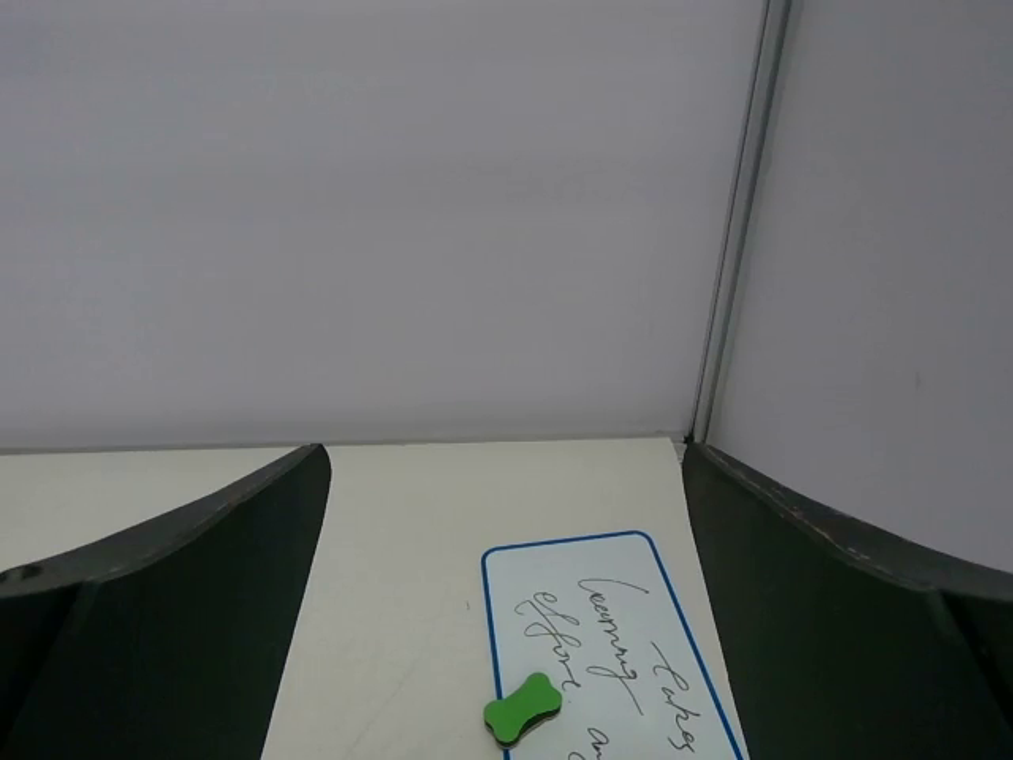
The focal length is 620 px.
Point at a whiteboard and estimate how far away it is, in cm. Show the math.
Location: (586, 610)
Edges: (495, 666), (694, 644)
Span in the image = sqrt((694 - 495)^2 + (666 - 644)^2) = 200 px
True span: about 21.4 cm
Depth = focal length * true span / span in the image = 620 * 21.4 / 200 = 66.3 cm
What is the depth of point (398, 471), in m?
0.89
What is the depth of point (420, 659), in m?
0.64
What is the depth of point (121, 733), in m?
0.07
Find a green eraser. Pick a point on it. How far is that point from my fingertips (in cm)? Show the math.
Where the fingertips would meet: pixel (502, 461), depth: about 14.9 cm
Green eraser: pixel (512, 716), depth: about 57.9 cm
Forward = object depth - fingertip depth = 57.9 - 14.9 = 43.0 cm
Right of the fingertips: about 0.5 cm
Down from the fingertips: about 29.1 cm
Distance = sqrt(forward^2 + right^2 + down^2) = sqrt(43.0^2 + 0.5^2 + 29.1^2) = 51.9 cm
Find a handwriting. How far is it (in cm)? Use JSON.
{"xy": [543, 600], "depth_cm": 70.0}
